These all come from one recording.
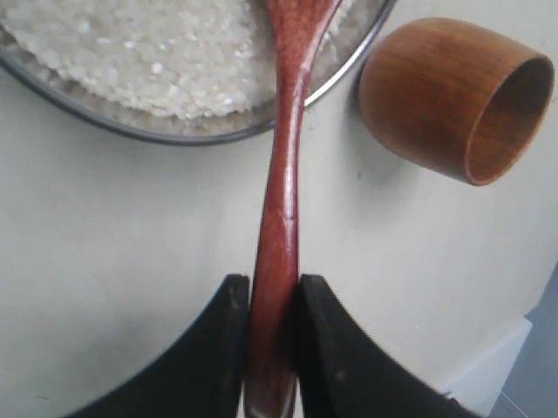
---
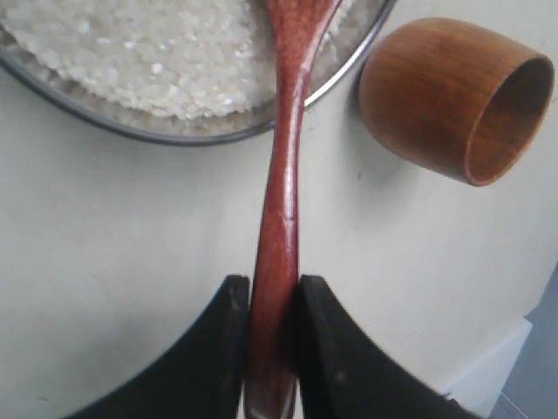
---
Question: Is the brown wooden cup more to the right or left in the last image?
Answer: right

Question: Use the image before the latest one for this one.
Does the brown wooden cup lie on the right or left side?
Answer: right

